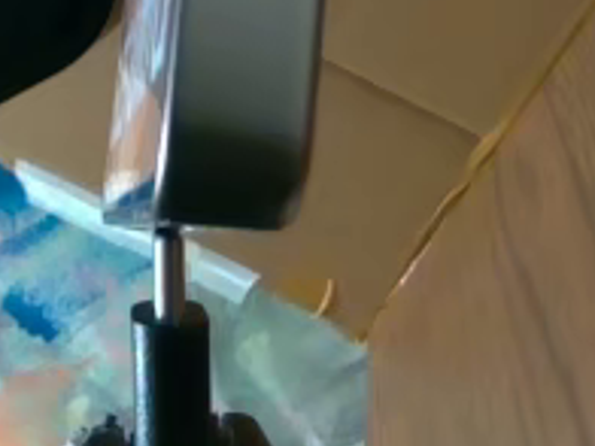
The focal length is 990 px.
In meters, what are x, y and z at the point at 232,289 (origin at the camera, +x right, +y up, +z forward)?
(-0.061, -0.059, 0.897)

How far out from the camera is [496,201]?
2.390 ft

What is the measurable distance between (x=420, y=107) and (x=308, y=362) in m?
0.273

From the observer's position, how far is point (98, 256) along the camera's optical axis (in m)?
0.900

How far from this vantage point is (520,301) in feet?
2.022

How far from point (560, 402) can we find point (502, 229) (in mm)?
194

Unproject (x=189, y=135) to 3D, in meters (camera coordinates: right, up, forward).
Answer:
(-0.007, 0.005, 0.060)

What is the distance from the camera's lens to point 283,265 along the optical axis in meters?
0.869

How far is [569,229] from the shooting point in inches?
23.50

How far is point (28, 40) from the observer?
0.732ft

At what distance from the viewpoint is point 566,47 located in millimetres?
736

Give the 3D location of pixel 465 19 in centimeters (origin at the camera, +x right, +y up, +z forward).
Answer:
(12.1, 15.1, 74.2)

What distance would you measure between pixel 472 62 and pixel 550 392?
1.003 feet

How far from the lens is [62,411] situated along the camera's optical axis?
3.262 ft

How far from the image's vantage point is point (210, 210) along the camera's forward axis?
0.062 metres
